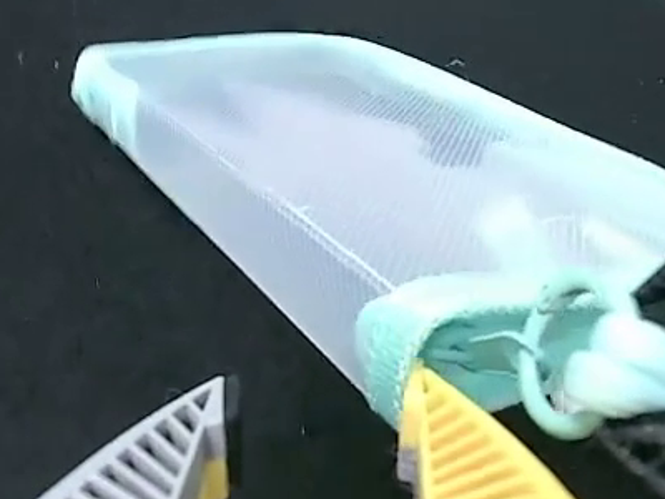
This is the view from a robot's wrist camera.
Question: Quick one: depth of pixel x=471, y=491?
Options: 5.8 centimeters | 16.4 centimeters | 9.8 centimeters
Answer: 9.8 centimeters

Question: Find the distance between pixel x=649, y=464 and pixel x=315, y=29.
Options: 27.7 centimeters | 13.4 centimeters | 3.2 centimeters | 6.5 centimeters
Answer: 27.7 centimeters

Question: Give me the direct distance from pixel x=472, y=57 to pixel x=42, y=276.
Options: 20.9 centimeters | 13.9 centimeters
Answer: 20.9 centimeters

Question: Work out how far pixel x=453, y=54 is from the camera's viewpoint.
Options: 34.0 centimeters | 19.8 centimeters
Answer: 34.0 centimeters

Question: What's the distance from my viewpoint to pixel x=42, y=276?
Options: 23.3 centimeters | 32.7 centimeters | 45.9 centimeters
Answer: 23.3 centimeters

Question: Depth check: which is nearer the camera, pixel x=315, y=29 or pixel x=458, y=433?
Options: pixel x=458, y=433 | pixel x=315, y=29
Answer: pixel x=458, y=433

